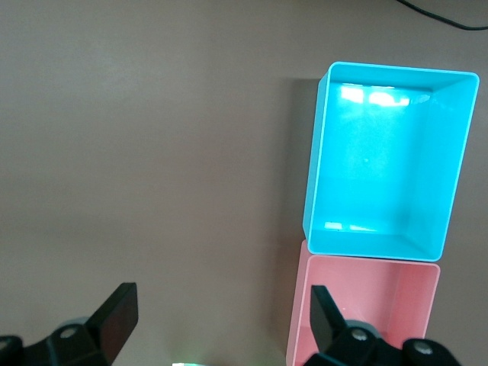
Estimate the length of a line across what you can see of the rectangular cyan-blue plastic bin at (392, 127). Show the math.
Real size ≈ 32.0 cm
Opposite edges: (379, 257), (400, 67)
Size in the image = √((400 − 379)² + (257 − 67)²) = 191 px
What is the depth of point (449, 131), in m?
0.510
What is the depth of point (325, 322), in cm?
11.9
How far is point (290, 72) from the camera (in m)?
0.555
